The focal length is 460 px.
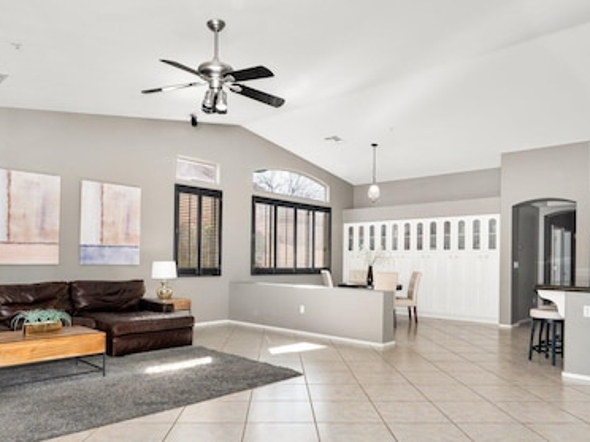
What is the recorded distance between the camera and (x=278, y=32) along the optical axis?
14.5 ft

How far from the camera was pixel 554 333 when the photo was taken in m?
4.97

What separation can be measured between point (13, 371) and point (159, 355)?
145 cm

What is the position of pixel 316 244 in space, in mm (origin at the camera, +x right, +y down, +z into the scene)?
(463, 552, 10024)

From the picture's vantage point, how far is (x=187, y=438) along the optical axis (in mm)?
2880

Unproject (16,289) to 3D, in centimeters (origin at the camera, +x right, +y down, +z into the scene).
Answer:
(-327, 82, 534)

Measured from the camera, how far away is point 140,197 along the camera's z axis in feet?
23.1

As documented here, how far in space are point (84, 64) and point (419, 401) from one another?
456cm

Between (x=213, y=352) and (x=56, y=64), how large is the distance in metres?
3.54

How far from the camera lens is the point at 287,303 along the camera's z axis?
7.08 m

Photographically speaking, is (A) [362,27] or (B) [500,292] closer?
(A) [362,27]

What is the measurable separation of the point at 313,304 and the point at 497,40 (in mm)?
4025

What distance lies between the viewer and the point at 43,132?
622cm

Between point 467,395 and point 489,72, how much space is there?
393 centimetres

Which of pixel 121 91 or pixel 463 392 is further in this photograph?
pixel 121 91

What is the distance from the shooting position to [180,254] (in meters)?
7.42

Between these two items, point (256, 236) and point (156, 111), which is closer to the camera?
point (156, 111)

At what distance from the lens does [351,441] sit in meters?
2.86

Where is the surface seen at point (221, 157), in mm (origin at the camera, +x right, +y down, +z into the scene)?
(-1279, -1065, 8080)

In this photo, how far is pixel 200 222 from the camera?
7.77 metres

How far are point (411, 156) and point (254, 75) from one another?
18.1 ft

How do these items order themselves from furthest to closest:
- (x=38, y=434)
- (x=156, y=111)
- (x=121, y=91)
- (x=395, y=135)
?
(x=395, y=135) > (x=156, y=111) > (x=121, y=91) > (x=38, y=434)

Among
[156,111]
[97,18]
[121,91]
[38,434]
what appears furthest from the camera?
[156,111]
